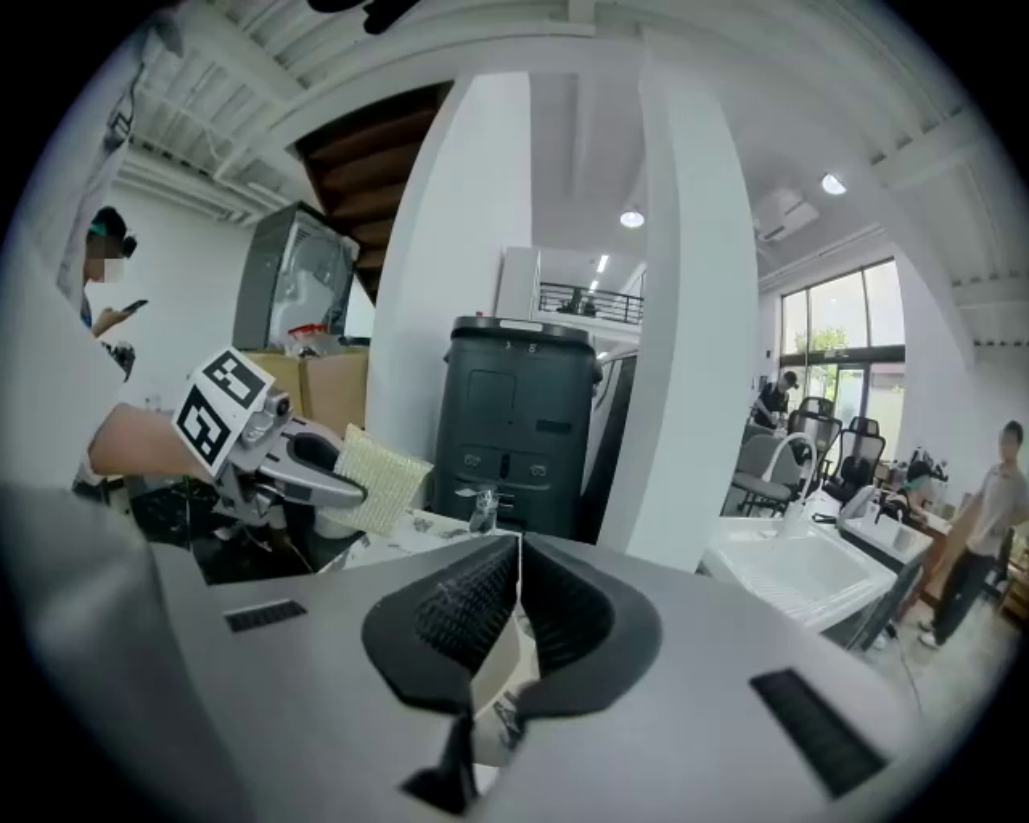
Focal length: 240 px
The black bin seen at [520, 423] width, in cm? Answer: 53.3 centimeters
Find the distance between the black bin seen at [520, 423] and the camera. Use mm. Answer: 814 millimeters
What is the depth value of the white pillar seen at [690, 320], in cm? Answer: 41.7 centimeters
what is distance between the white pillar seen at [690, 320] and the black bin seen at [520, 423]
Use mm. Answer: 572 millimeters
